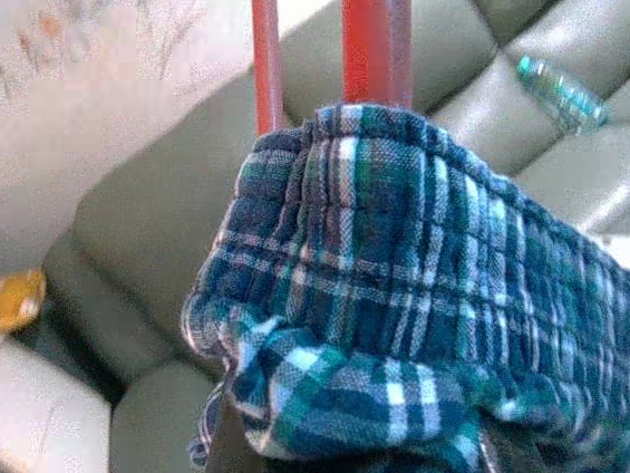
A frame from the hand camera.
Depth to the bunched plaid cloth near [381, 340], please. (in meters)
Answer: About 0.064 m from the camera.
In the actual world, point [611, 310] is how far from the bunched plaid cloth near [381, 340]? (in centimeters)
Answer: Approximately 6.9 cm.
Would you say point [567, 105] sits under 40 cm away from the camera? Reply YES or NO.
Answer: NO.
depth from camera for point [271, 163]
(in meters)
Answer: It's roughly 0.082 m from the lens.
